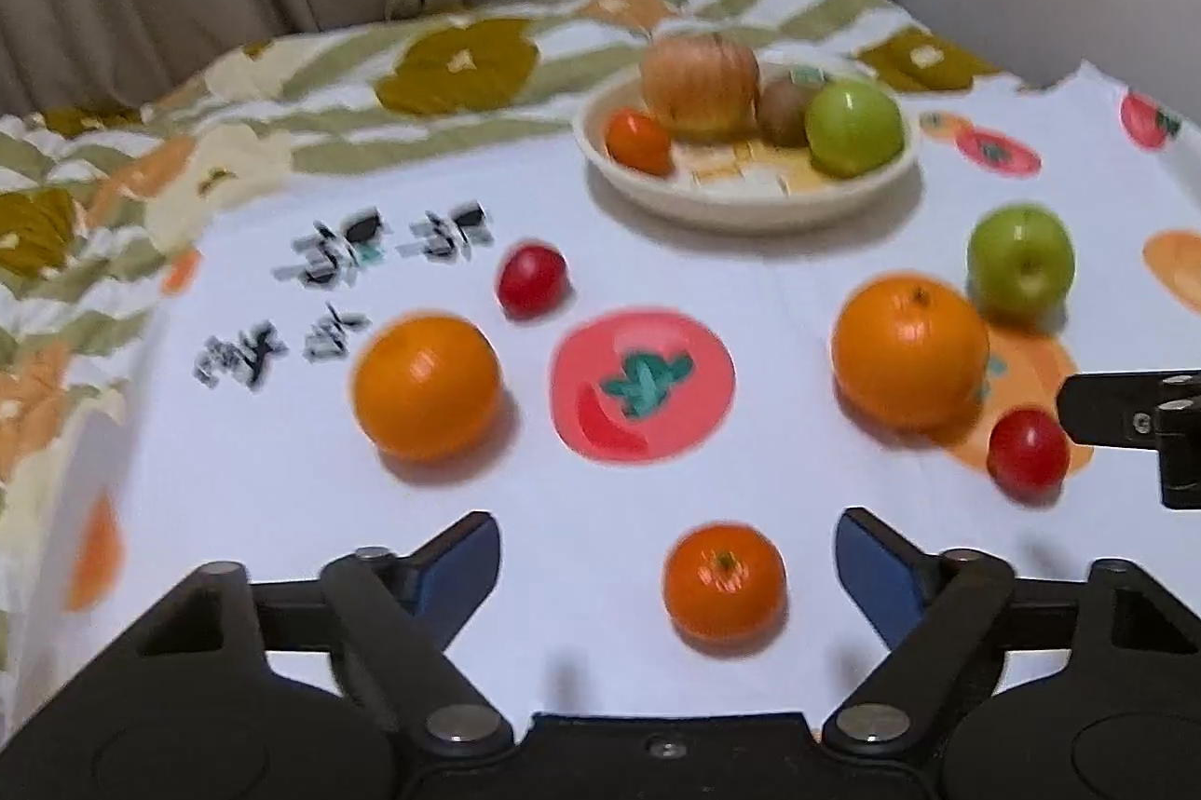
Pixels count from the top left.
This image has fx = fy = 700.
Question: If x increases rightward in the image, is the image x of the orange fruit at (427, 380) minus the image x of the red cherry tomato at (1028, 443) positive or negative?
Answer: Negative.

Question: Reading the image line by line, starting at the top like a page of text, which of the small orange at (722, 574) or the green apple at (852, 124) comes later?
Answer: The small orange.

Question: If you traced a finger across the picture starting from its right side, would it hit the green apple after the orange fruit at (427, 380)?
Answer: No.

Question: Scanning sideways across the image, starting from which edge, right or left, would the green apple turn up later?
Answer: Left.

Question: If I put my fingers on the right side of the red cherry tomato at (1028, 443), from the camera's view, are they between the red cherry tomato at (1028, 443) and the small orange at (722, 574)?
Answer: No.

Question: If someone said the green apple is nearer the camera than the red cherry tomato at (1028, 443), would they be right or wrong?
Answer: Wrong.

